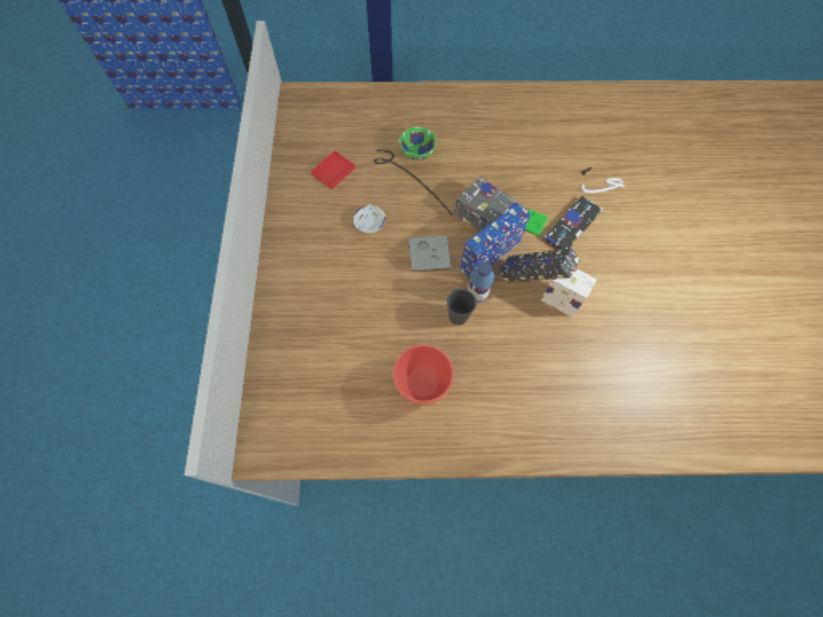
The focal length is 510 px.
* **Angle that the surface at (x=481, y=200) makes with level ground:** 0 deg
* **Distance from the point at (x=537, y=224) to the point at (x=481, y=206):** 159 mm
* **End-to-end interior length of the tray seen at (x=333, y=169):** 86 mm
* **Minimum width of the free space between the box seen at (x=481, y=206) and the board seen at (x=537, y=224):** 27 mm
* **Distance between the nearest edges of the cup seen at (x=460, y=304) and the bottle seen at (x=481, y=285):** 19 mm
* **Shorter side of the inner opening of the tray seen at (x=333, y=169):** 70 mm
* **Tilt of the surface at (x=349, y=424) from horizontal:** 0 deg
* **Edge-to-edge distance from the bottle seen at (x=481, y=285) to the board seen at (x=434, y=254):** 63 mm
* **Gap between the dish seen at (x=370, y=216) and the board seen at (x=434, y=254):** 71 mm
